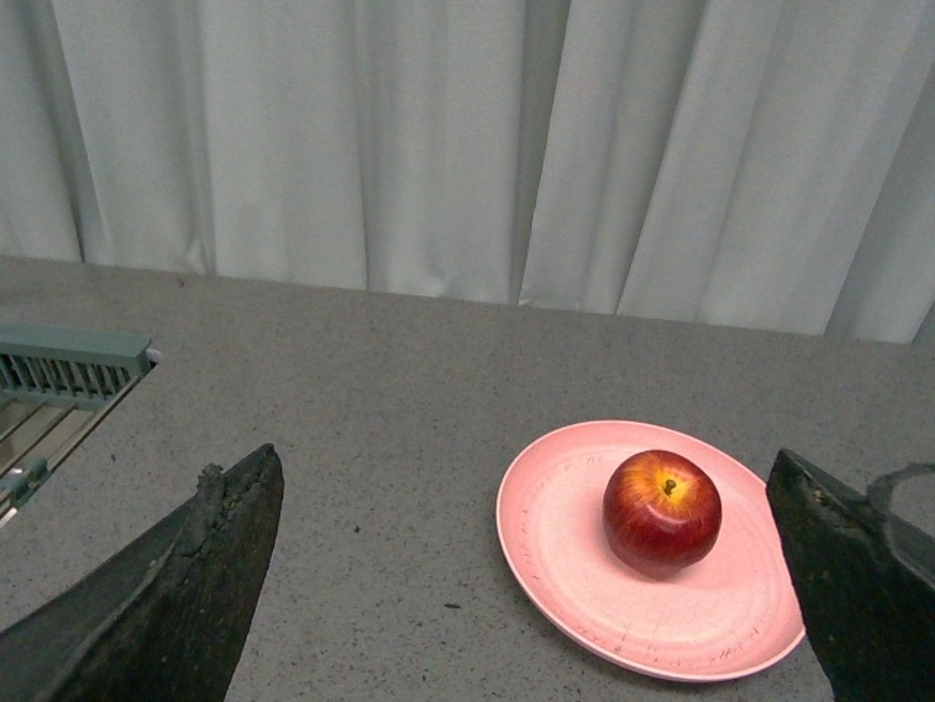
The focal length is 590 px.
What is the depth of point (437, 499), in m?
0.47
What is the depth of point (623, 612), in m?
0.39
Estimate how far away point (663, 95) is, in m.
0.61
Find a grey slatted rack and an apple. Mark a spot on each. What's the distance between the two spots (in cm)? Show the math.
Grey slatted rack: pixel (59, 367), depth: about 64.2 cm
Apple: pixel (661, 509), depth: about 38.4 cm
Offset across the image: about 58.8 cm
Depth offset = 64.2 - 38.4 = 25.8 cm
Straight-line distance = sqrt(offset across the image^2 + depth offset^2) = sqrt(58.8^2 + 25.8^2) = 64.2 cm
